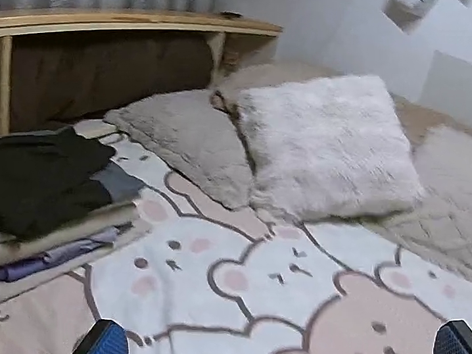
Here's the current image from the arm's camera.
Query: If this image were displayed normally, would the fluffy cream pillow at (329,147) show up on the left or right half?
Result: right
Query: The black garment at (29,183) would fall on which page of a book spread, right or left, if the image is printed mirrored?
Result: right
